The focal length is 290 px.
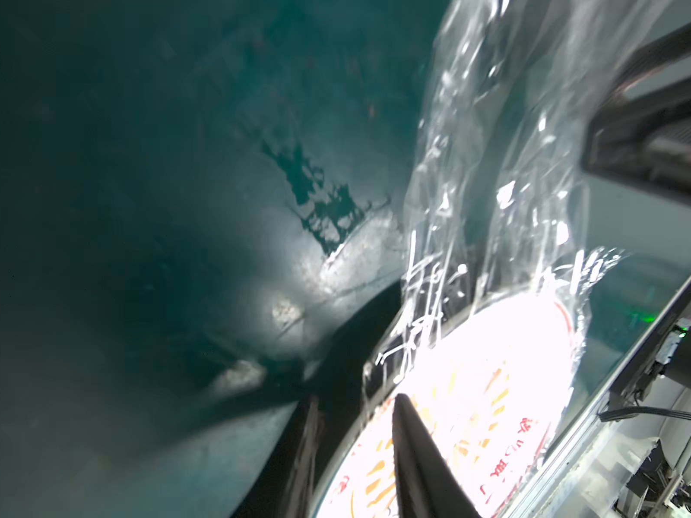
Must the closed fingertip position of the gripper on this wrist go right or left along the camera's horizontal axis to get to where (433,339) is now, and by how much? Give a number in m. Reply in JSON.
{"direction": "right", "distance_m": 0.032}

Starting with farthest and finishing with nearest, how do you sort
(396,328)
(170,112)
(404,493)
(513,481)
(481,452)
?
(513,481) > (481,452) > (396,328) > (404,493) > (170,112)

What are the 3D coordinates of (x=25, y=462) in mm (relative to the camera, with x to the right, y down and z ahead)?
(-72, 43, 69)

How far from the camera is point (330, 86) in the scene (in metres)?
0.07

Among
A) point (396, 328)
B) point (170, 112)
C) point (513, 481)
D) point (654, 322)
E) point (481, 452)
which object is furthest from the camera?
point (654, 322)

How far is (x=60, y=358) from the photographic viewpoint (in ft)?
0.21

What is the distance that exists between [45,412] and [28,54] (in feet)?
0.22

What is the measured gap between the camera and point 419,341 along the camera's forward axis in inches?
4.54

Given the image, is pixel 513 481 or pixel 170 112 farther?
pixel 513 481

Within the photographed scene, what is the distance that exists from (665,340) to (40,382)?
0.48 meters

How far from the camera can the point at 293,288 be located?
8.5 cm

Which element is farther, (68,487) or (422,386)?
(422,386)

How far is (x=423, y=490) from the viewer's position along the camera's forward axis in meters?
0.06

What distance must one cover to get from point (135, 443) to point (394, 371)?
8.0 centimetres

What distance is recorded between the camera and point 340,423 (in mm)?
113

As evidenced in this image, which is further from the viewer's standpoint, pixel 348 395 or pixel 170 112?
pixel 348 395

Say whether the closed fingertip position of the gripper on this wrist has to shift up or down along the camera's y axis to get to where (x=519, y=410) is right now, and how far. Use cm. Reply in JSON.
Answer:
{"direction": "down", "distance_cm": 3.9}

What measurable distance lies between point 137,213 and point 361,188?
0.05 m

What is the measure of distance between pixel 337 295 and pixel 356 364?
3.0 centimetres

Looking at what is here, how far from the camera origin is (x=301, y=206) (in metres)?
0.08

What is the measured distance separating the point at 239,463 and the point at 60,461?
0.04 m

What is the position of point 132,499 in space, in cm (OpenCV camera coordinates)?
(-5.9, 6.2, 8.4)

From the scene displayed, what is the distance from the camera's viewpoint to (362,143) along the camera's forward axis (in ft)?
0.26

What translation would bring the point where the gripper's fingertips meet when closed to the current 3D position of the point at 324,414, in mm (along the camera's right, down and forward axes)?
(-12, 4, 11)

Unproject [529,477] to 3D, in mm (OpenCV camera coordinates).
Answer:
(156, 172, 241)

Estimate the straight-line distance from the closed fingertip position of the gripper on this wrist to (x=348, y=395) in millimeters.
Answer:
14

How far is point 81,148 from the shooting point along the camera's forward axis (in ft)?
0.18
